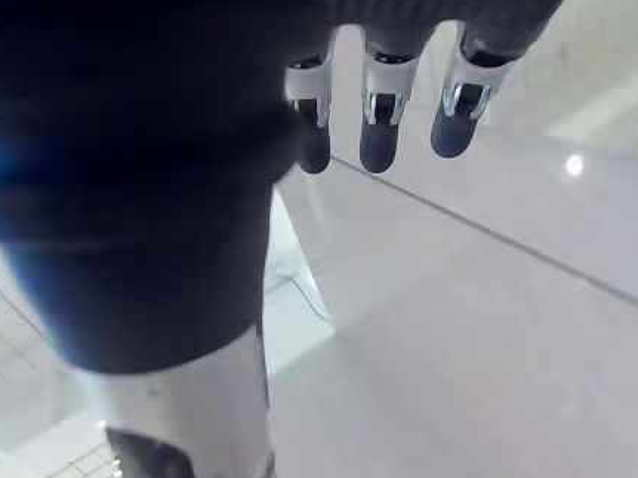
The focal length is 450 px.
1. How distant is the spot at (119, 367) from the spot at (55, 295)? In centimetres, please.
1.3 cm.
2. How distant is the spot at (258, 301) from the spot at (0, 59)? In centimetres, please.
4.6 cm.
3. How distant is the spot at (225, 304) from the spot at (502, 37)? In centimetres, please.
7.9 cm.
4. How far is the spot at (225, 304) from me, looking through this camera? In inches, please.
2.6 in.
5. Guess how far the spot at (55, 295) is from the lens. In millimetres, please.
58 mm.
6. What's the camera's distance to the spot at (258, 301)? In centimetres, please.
7.4 cm.
